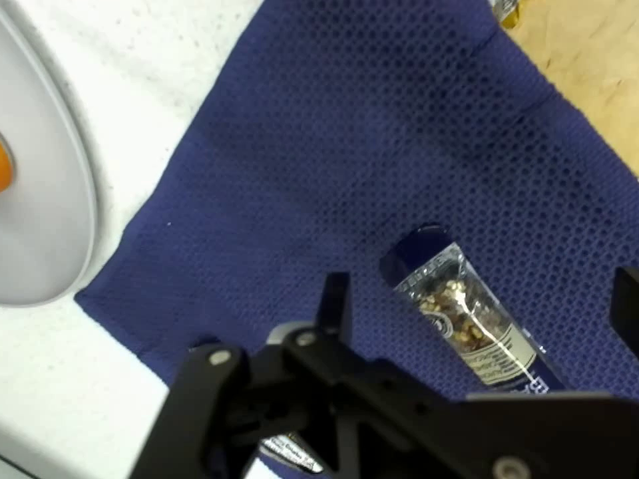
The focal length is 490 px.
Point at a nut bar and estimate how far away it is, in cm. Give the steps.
Location: (472, 313)
Opposite edges: (447, 343), (498, 300)
Span in the image = sqrt((498 - 447)^2 + (343 - 300)^2) = 67 px
Real span: about 3.5 cm
Distance from the camera = focal length * real span / span in the image = 490 * 3.5 / 67 = 25.6 cm
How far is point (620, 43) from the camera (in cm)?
31.9
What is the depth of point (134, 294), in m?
0.327
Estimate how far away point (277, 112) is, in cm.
23.0
